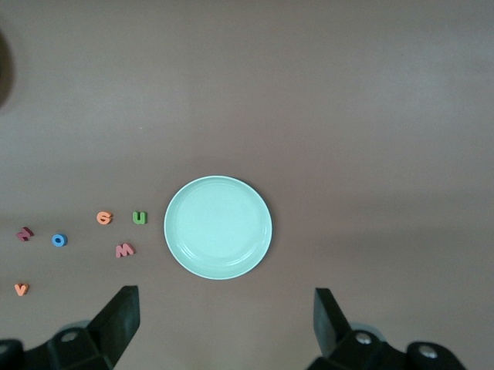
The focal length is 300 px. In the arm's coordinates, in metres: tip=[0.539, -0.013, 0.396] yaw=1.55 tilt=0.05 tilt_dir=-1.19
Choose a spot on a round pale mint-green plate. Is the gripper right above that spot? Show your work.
Round pale mint-green plate: at (218, 227)
Going straight down, the gripper lands at: (250, 191)
Error right in the picture ≈ -0.061 m
Error up in the picture ≈ -0.071 m
Picture right, in the arm's axes = (cos(yaw), sin(yaw)) = (cos(1.55), sin(1.55)) = (0.021, 1.000)
Picture up, in the arm's axes = (-sin(yaw), cos(yaw)) = (-1.000, 0.021)
Move = error right × picture right + error up × picture up = -0.061 × (0.021, 1.000) + (-0.071) × (-1.000, 0.021) = (0.070, -0.062) m
Target = tip + move = (0.539, -0.013) + (0.070, -0.062) = (0.609, -0.075) m
Length of the move = √(0.070² + (-0.062)²) = 0.094 m
Lined up (within 0.02 m)? 0.094 ≥ 0.02, so no
